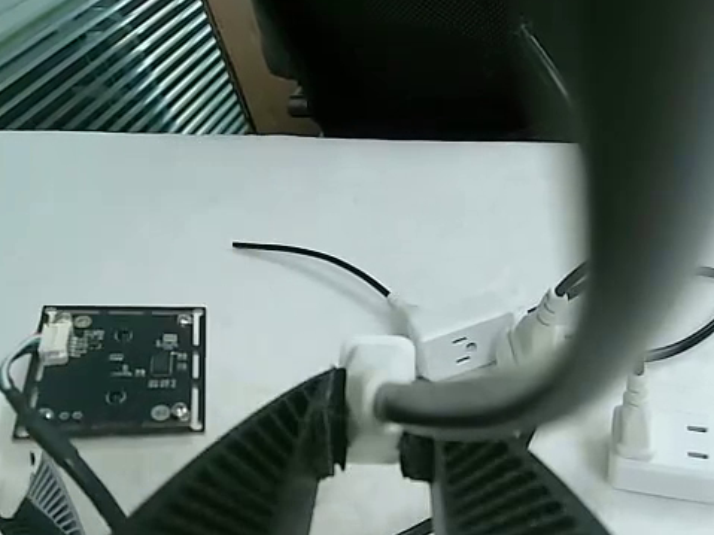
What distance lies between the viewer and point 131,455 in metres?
0.321

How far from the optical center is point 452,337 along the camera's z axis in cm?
30.1

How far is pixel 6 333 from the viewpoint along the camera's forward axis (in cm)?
40.6

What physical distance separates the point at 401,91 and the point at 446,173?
0.619ft

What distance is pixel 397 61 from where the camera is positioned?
569 mm

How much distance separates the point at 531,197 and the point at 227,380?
205 millimetres

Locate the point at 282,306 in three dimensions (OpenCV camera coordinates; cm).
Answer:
(-4.1, 2.2, 37.5)

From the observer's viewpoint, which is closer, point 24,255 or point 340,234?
point 340,234

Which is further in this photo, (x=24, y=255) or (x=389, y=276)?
(x=24, y=255)

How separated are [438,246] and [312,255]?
0.075 meters

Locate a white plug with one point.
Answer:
(376,370)

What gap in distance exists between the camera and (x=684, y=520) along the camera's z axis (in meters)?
0.245

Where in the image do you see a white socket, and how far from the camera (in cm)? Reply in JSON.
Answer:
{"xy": [470, 344], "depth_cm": 30.7}

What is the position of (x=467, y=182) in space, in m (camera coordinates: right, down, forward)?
(0.070, -0.054, 0.425)

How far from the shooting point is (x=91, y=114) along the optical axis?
921 mm

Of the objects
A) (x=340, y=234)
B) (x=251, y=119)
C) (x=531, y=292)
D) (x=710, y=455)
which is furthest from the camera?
(x=251, y=119)

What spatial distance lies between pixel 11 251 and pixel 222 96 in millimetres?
739

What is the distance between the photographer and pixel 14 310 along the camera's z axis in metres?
0.420

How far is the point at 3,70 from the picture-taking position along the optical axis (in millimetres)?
801
